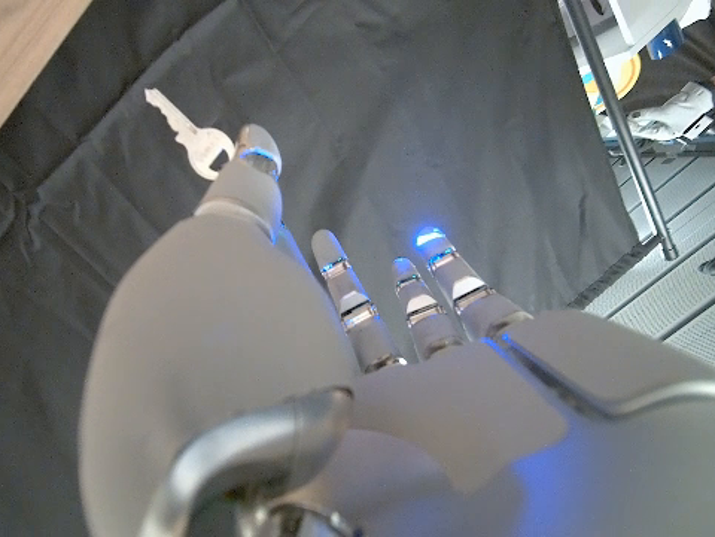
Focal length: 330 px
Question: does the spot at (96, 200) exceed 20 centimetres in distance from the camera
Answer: yes

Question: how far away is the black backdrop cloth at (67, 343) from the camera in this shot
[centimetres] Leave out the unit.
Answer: 48.3

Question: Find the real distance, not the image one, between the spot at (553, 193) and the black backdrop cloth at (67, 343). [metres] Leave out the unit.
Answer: 0.857

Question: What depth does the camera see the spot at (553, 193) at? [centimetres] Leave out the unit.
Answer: 63.1

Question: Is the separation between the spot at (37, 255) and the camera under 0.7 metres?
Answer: yes

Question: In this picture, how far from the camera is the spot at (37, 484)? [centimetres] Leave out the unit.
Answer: 52.4

